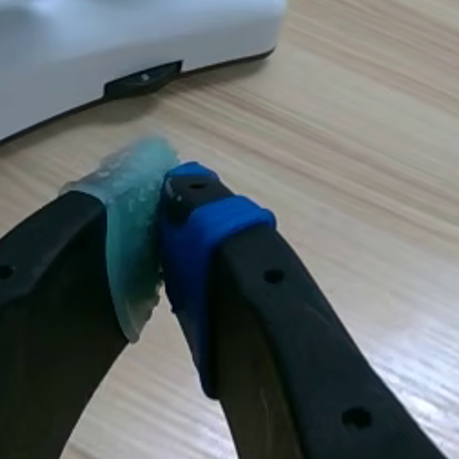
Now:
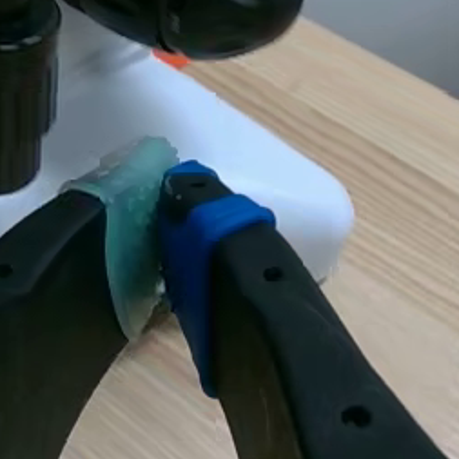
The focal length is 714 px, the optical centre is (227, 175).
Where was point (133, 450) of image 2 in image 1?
hidden
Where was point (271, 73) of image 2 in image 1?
out of view
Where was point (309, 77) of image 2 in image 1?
out of view
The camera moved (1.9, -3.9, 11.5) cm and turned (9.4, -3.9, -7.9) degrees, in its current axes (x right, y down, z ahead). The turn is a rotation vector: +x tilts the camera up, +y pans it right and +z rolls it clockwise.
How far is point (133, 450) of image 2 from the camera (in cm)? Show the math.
In image 1: hidden, so can't triangulate
Depth by eye: about 22.2 cm
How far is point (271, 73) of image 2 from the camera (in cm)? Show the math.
In image 1: out of view, so can't triangulate
Depth by eye: about 38.0 cm
